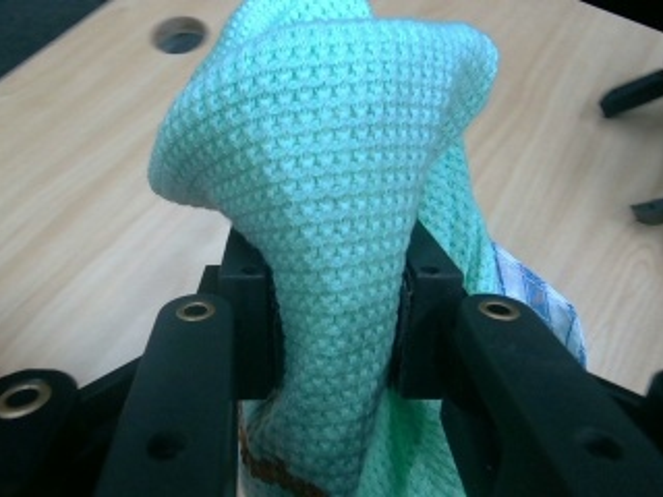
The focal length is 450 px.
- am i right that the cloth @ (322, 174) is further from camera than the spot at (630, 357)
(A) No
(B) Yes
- A
